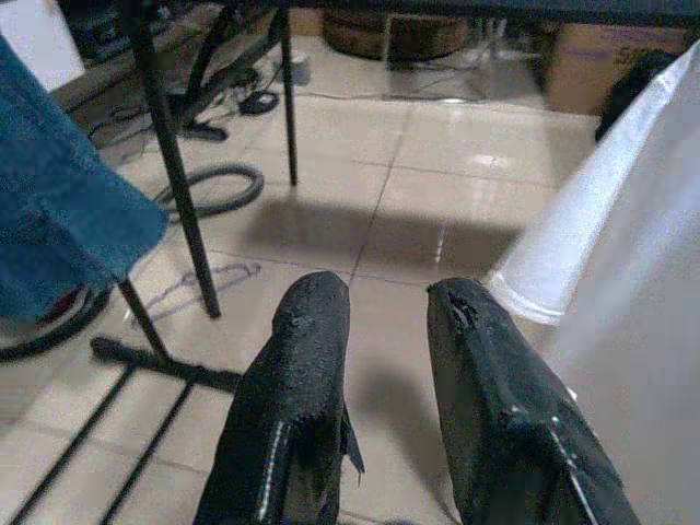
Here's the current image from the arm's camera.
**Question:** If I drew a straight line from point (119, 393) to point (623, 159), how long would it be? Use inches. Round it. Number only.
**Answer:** 38

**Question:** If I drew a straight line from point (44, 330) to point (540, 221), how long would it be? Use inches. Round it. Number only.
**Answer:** 43

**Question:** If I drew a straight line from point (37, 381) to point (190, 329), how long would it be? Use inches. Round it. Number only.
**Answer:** 13

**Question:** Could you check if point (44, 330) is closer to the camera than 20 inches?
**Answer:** no

